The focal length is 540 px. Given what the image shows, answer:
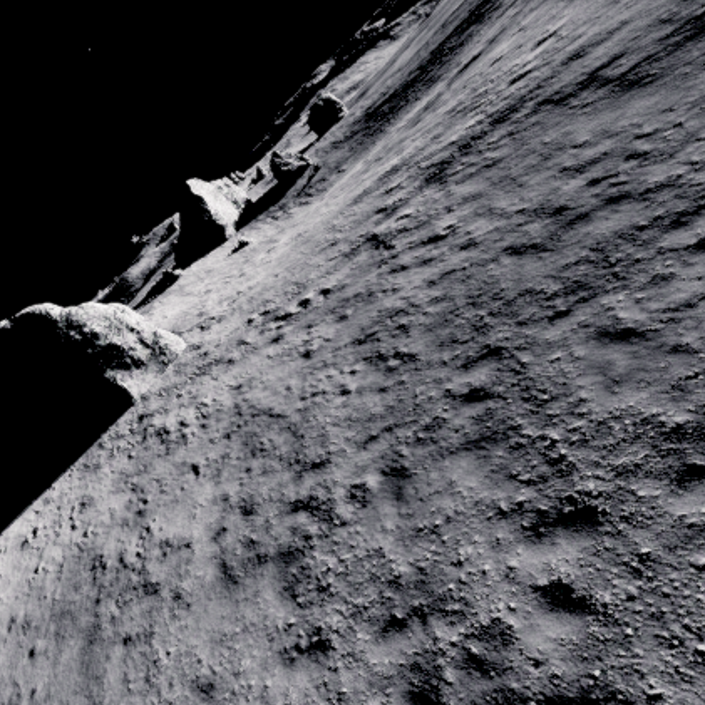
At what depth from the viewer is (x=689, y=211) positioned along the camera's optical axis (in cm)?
909

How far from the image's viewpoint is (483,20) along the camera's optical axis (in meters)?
48.7

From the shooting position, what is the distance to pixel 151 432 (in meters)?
19.5

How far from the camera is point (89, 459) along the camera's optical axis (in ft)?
69.5

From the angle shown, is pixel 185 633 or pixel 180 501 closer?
pixel 185 633

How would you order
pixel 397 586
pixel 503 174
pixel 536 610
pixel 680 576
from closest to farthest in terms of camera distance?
1. pixel 680 576
2. pixel 536 610
3. pixel 397 586
4. pixel 503 174

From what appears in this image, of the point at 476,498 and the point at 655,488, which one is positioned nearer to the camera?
the point at 655,488

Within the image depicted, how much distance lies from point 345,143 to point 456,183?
157 feet

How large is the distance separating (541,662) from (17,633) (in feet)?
48.1

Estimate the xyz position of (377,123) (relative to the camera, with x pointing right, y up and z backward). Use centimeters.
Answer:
(247, 2280, -5710)

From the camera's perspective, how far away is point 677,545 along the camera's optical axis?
5358 millimetres

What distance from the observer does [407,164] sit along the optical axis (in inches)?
991

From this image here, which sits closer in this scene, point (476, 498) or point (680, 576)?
point (680, 576)

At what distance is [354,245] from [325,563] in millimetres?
14477

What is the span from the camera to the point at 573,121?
589 inches

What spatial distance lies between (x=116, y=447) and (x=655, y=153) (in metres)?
19.4

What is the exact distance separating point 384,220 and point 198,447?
10813 mm

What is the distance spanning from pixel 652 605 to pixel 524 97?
18318mm

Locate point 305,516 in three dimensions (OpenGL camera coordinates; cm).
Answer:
(-91, -318, -1001)

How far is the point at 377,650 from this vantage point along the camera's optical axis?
6.76 meters

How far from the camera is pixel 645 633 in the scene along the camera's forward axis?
4.92 m

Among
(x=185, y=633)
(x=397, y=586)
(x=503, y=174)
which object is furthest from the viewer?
(x=503, y=174)

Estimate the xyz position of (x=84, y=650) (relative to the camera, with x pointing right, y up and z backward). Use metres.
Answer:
(-6.03, -6.71, -11.28)
